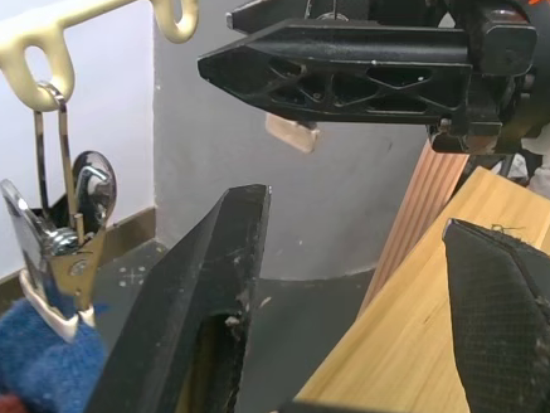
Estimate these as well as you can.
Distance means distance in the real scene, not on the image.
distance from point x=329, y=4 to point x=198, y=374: 5.6 inches
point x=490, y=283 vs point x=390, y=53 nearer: point x=490, y=283
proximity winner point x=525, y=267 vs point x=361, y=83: point x=525, y=267
